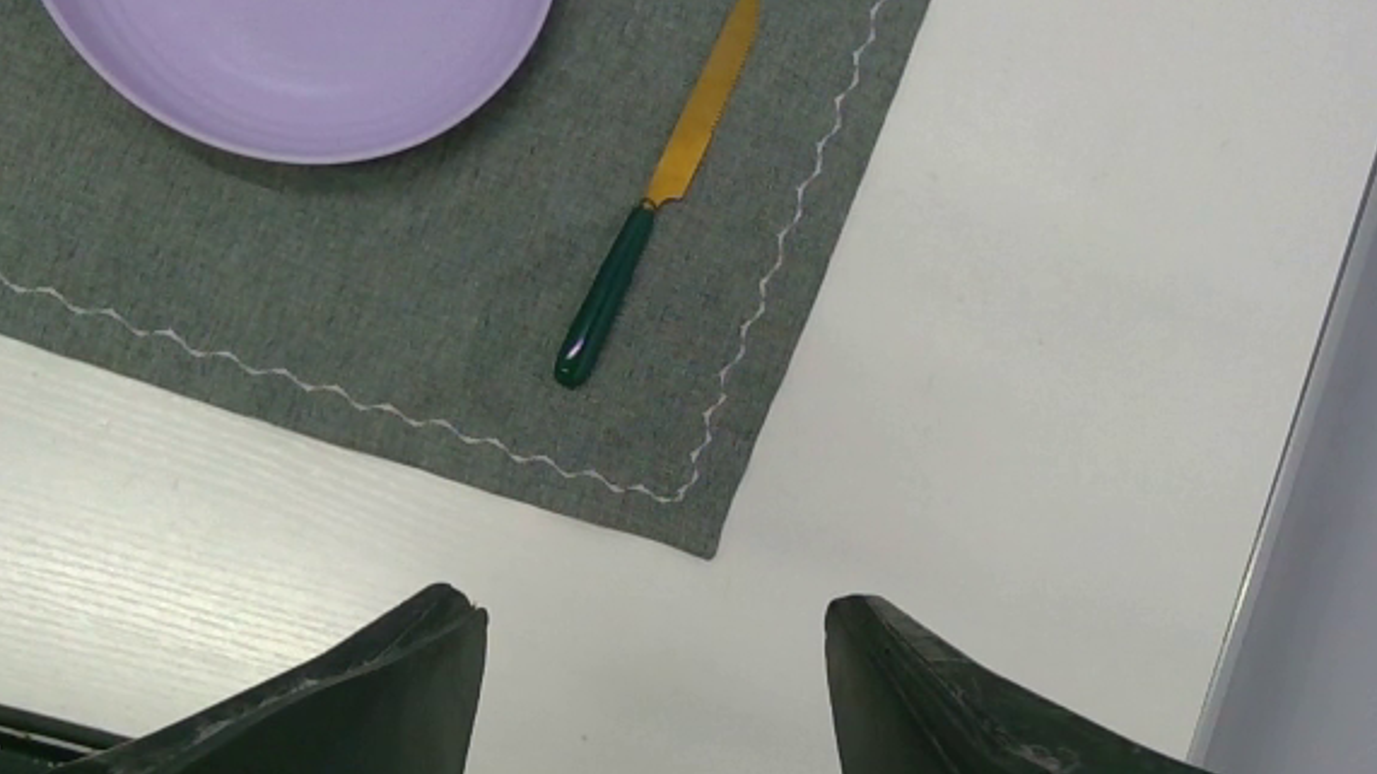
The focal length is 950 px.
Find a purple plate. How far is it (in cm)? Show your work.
Location: (278, 37)
Edge pixels: (68, 39), (534, 39)
Apparent size = 534 - 68 = 466 px
Actual size ≈ 16.9 cm
Depth = focal length · actual size / apparent size = 950 · 16.9 / 466 = 34.5 cm
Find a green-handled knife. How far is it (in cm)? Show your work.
Location: (698, 126)
Edge pixels: (563, 384), (759, 2)
Apparent size = √((759 - 563)² + (384 - 2)²) = 429 px
Actual size ≈ 19.1 cm
Depth = focal length · actual size / apparent size = 950 · 19.1 / 429 = 42.3 cm
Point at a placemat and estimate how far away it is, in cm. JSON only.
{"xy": [379, 307], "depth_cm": 38.8}
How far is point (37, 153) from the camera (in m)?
0.361
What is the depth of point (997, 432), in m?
0.446
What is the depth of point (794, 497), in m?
0.426
